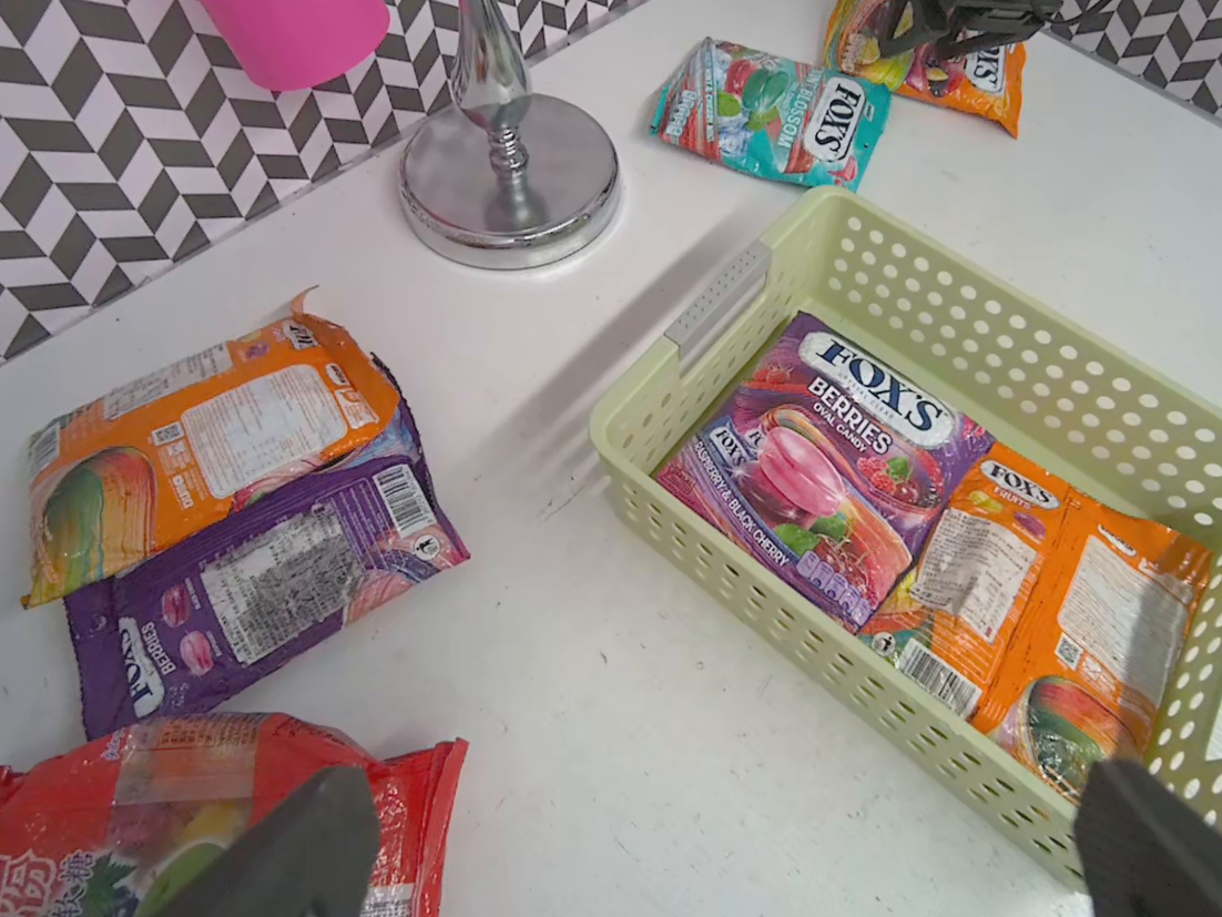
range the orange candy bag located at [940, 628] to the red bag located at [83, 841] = 34.6 cm.
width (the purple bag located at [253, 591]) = 7.2 cm.
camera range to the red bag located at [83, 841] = 26.0 cm.
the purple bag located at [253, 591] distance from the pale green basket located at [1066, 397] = 41.4 cm.
